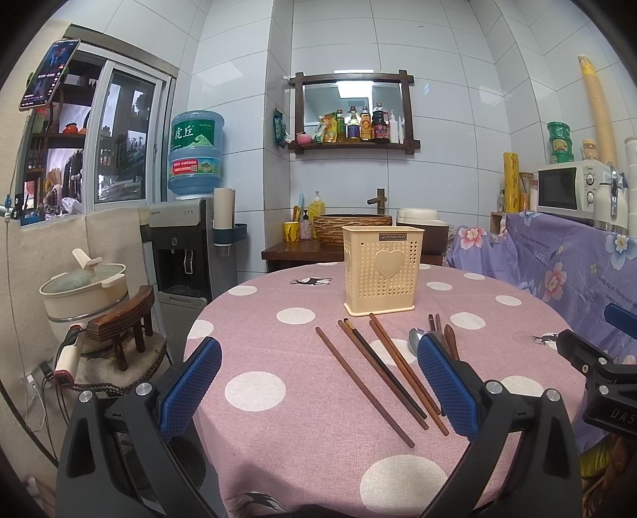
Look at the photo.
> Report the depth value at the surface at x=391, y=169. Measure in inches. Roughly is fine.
51 inches
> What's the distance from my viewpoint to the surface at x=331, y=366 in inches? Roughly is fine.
11 inches
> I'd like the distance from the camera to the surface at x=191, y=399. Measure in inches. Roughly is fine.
3 inches
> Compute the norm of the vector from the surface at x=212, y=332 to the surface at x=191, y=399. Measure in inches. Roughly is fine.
13 inches
